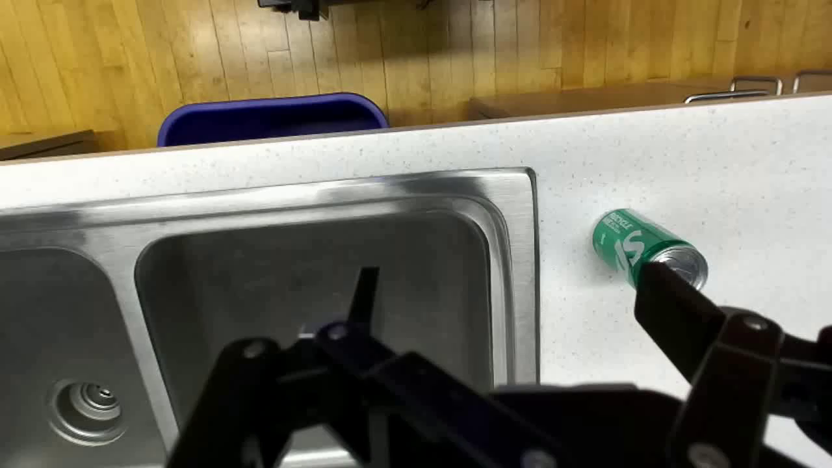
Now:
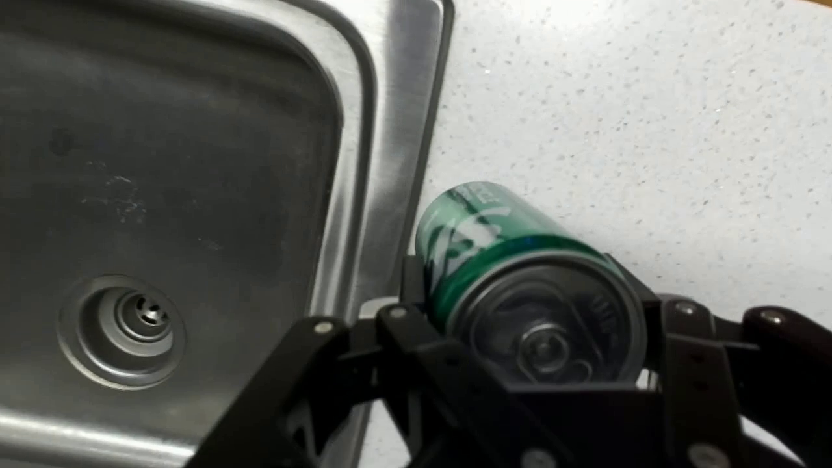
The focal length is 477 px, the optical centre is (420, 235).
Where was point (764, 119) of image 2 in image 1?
[716, 176]
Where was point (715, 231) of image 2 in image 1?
[707, 241]
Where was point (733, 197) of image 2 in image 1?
[712, 220]
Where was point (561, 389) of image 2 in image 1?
on the gripper
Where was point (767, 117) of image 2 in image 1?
[718, 174]
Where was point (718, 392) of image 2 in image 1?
on the gripper
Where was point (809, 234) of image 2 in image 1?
[767, 225]
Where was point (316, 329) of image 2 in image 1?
on the gripper
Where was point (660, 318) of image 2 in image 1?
on the gripper
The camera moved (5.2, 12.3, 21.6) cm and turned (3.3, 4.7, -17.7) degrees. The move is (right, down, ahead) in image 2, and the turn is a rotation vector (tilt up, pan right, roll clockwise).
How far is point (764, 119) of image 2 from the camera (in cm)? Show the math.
Match in image 1: (716, 176)
Lens distortion: small
Without the rotation = (716, 176) rotated by (-3.3, -4.7, 17.7) degrees = (664, 288)
Parallax in y = 288 - 119 = 169 px
Pixels from centre = 288 - 235 = 53 px
Depth = (focal length · move down - pixels from centre · move ahead) / parallax = (477 · 12.3 - 53 · 21.6) / 169 = (5867.1 - 1144.8) / 169 = 4722.3 / 169 = 27.9 cm
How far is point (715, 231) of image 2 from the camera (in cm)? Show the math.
Match in image 1: (707, 241)
Lens distortion: small
Without the rotation = (707, 241) rotated by (-3.3, -4.7, 17.7) degrees = (640, 345)
Parallax in y = 345 - 231 = 114 px
Pixels from centre = 345 - 235 = 110 px
Depth = (focal length · move down - pixels from centre · move ahead) / parallax = (477 · 12.3 - 110 · 21.6) / 114 = (5867.1 - 2376) / 114 = 3491.1 / 114 = 30.6 cm
